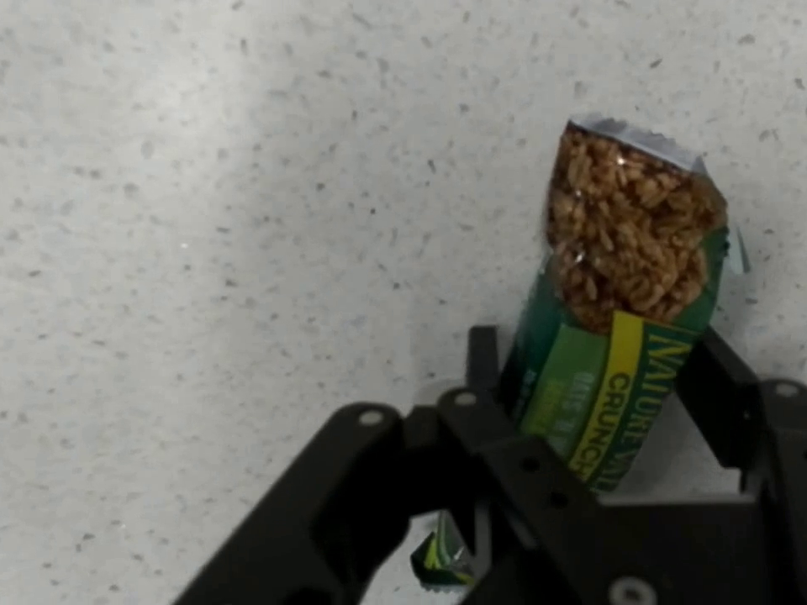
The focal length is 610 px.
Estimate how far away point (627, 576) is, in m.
0.070
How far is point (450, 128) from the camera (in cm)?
14.4
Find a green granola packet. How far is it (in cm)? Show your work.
Pixel: (621, 301)
Opposite edges: (532, 288), (703, 330)
Apparent span = sqrt((703 - 532)^2 + (330 - 288)^2) = 176 px
True span: about 3.9 cm
Distance from the camera = focal length * true span / apparent span = 610 * 3.9 / 176 = 13.5 cm
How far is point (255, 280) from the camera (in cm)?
15.2
